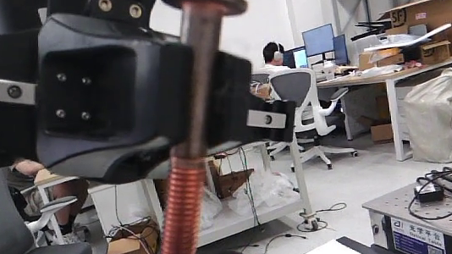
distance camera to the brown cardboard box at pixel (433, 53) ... 3580 mm.
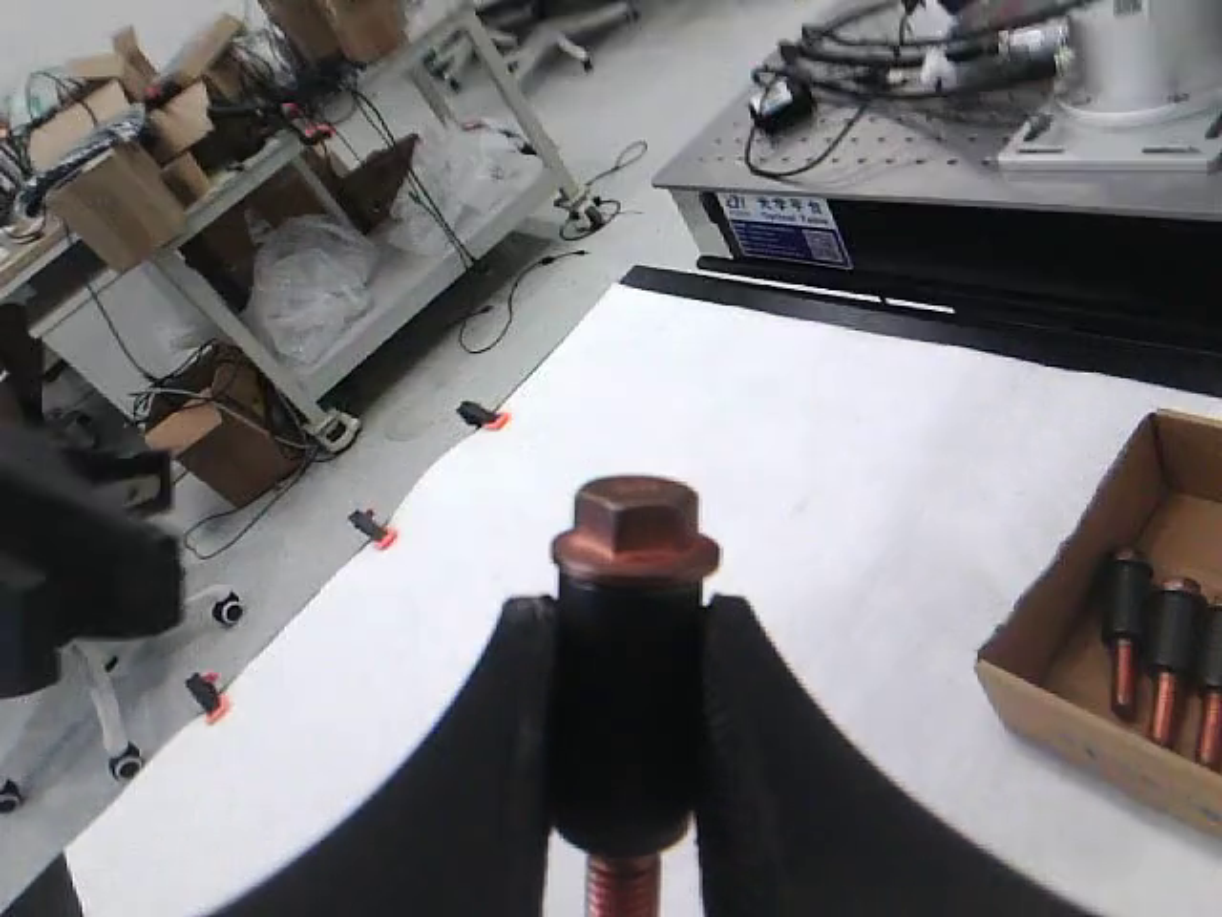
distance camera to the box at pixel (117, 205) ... 1934 mm.
